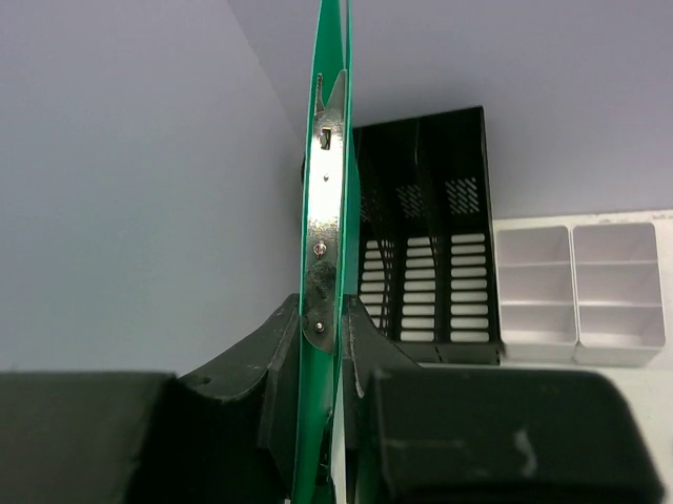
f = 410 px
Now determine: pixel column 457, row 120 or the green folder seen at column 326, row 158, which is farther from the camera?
pixel column 457, row 120
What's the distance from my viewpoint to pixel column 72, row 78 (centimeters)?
30.7cm
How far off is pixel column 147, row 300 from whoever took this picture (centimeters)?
37.2cm
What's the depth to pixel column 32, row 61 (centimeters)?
28.2cm
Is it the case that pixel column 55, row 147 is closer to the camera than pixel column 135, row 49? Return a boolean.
true
